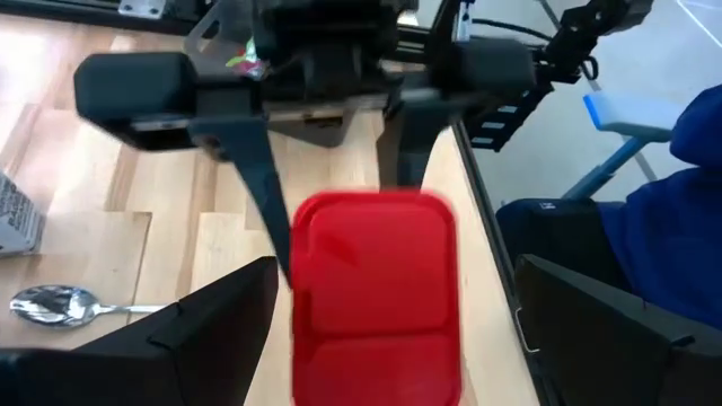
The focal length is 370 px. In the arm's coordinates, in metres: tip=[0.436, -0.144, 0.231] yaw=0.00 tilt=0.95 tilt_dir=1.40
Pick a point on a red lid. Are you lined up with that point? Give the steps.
Red lid: pixel (376, 271)
Going straight down, the gripper lands at: (398, 269)
Error right in the picture ≈ -0.009 m
Error up in the picture ≈ -0.006 m
Picture right, in the arm's axes = (cos(yaw), sin(yaw)) = (cos(0.00), sin(0.00)) = (1.000, 0.000)
Picture up, in the arm's axes = (-sin(yaw), cos(yaw)) = (0.000, 1.000)
Move = error right × picture right + error up × picture up = -0.009 × (1.000, 0.000) + (-0.006) × (0.000, 1.000) = (-0.009, -0.006) m
Target = tip + move = (0.436, -0.144) + (-0.009, -0.006) = (0.427, -0.150) m
Length of the move = √((-0.009)² + (-0.006)²) = 0.011 m
Lined up (within 0.02 m)? 0.011 < 0.02, so yes
